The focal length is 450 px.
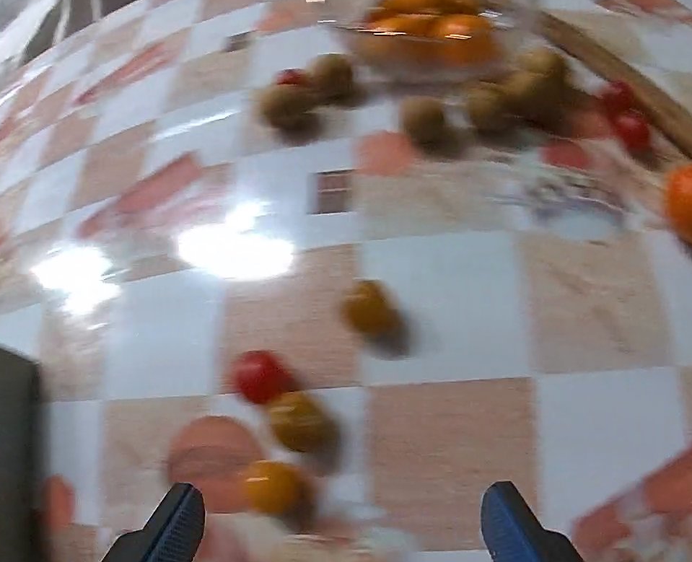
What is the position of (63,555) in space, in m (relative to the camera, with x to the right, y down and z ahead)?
(-0.150, 0.134, 0.163)

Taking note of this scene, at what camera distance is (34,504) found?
0.586 ft

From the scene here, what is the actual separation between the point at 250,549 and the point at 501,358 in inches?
4.94

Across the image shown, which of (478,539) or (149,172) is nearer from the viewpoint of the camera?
(478,539)

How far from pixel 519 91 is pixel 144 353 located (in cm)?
22.1

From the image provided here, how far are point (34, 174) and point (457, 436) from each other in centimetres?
36.8

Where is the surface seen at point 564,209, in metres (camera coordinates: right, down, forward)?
(0.097, -0.036, 0.183)

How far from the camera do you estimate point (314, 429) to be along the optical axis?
15.2 centimetres

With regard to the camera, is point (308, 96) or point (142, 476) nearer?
point (142, 476)

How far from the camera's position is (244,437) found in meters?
0.170

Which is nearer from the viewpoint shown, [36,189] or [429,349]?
[429,349]

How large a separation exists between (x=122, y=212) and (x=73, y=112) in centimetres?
17.2

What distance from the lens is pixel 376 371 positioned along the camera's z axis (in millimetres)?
170

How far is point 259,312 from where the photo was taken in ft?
0.632

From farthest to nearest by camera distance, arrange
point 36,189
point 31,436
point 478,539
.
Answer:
point 36,189 > point 31,436 > point 478,539

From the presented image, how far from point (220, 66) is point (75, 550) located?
315 millimetres

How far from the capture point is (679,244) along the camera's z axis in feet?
0.538

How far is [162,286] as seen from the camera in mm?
211

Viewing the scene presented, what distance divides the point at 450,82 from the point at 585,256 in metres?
0.114

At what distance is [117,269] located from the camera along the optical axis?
0.225 metres

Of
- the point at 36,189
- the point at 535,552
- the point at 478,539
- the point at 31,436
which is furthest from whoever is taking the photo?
the point at 36,189

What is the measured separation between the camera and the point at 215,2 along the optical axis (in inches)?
13.24

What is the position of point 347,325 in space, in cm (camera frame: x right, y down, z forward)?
(0.1, 1.8, 18.0)
